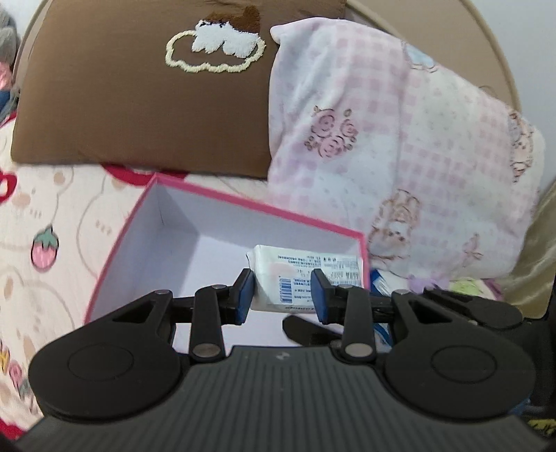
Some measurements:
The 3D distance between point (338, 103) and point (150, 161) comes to 32.1 cm.
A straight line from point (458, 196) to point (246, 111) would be 38.7 cm long.
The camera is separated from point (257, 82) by 34.5 cm.
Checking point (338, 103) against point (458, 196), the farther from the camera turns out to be point (458, 196).
